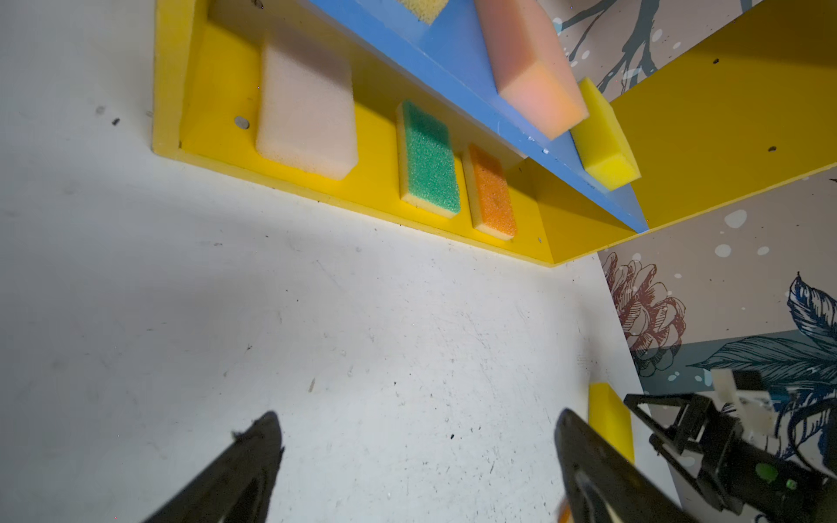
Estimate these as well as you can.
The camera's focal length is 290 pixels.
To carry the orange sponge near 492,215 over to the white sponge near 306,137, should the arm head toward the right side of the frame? no
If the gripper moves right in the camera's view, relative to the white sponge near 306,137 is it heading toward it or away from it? away from it
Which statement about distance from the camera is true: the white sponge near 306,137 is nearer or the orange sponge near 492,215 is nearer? the white sponge is nearer
